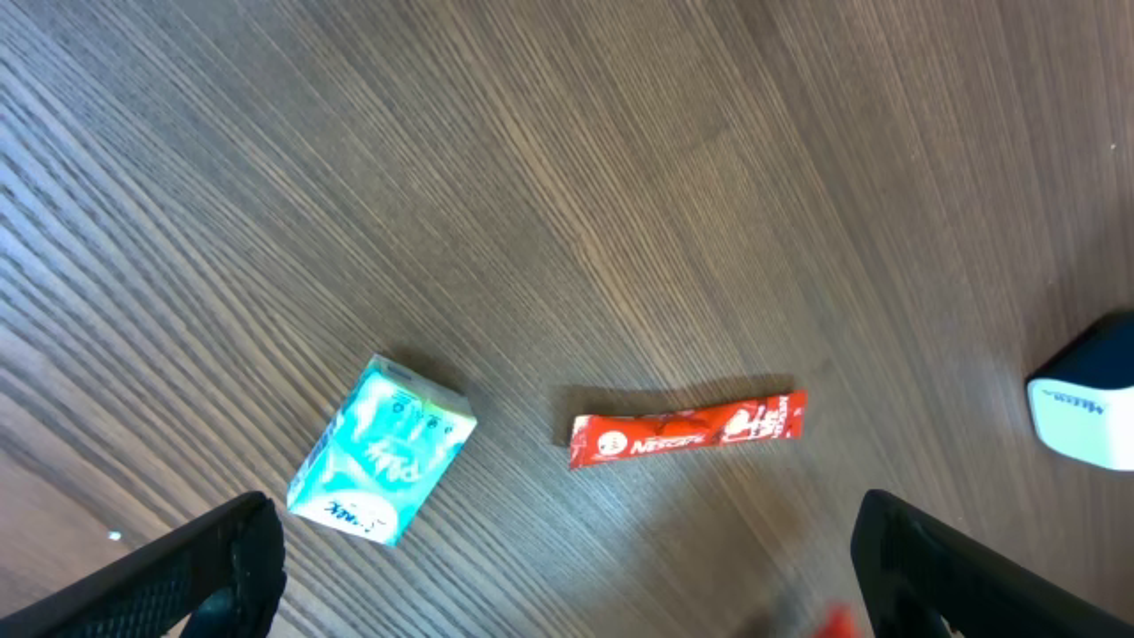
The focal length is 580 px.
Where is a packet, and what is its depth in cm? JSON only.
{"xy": [403, 422], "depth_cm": 24.4}
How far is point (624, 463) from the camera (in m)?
0.33
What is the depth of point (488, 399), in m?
0.28
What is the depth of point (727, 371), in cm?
33.2
